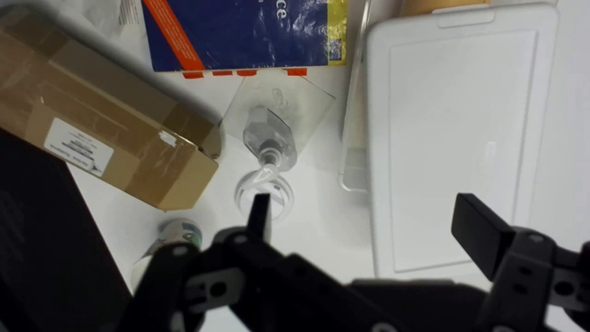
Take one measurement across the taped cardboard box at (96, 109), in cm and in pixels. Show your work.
Actual size: about 14.3 cm
Opposite edges: (65, 160), (122, 68)
Size in the image = sqrt((122 - 65)^2 + (160 - 68)^2) = 108 px
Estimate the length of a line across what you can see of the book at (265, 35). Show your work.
Actual size: about 23.7 cm
Opposite edges: (147, 35), (345, 35)
Size in the image = 345 - 147 = 198 px
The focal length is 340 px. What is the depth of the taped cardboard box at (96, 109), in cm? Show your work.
Depth = focal length * actual size / size in the image = 340 * 14.3 / 108 = 45.0 cm
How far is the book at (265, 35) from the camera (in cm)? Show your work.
Depth = focal length * actual size / size in the image = 340 * 23.7 / 198 = 40.7 cm
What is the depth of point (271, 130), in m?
0.396
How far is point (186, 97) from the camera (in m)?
0.474
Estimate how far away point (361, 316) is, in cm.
7.3
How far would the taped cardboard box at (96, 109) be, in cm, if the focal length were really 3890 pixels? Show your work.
Depth = focal length * actual size / size in the image = 3890 * 14.3 / 108 = 515.1 cm
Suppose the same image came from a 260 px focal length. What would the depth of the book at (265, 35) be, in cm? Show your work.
Depth = focal length * actual size / size in the image = 260 * 23.7 / 198 = 31.1 cm
